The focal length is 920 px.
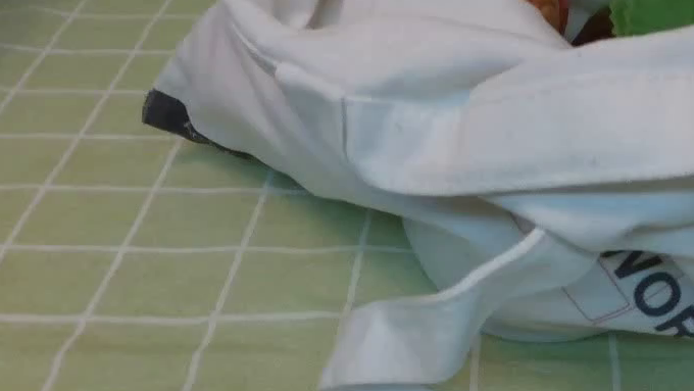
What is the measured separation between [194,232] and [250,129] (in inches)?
2.43

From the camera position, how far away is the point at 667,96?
0.649ft

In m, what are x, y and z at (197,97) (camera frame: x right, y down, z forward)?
(-0.058, -0.038, 0.383)

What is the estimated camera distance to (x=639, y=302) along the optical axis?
0.249m

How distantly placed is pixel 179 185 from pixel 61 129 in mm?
78

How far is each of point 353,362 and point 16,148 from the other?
243 mm

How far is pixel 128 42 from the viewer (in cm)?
51.6

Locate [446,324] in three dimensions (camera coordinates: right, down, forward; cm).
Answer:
(2.6, 3.3, 23.8)

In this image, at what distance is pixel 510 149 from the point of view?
0.695 feet

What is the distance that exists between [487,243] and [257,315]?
0.405 feet

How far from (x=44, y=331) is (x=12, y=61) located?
0.687 feet

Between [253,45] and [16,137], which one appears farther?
[16,137]

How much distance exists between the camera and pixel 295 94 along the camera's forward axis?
0.799 feet

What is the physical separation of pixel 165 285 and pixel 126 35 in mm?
209

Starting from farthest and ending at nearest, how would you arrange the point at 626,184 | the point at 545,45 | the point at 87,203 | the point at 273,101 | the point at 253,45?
the point at 87,203 → the point at 273,101 → the point at 253,45 → the point at 545,45 → the point at 626,184

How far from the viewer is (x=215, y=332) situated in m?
0.334

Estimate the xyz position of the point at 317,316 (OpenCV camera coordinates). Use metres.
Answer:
(-0.011, 0.044, 0.335)

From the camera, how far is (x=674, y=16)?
0.215 metres

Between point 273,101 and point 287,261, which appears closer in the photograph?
point 273,101

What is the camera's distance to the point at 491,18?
24.4 cm

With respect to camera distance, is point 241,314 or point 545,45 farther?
point 241,314

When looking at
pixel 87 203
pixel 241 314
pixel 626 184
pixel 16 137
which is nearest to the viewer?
pixel 626 184

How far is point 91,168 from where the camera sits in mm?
425
